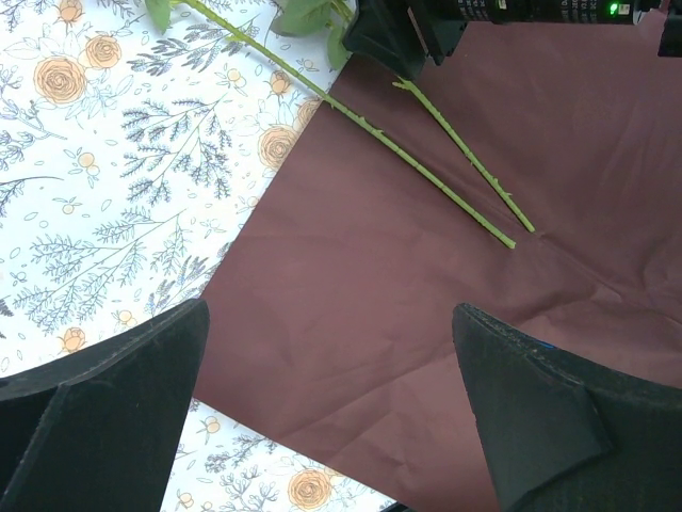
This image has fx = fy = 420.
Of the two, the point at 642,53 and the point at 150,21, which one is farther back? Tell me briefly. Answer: The point at 642,53.
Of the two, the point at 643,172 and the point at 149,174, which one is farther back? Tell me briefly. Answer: The point at 643,172.
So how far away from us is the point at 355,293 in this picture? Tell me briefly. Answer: Close to 14.5 inches.
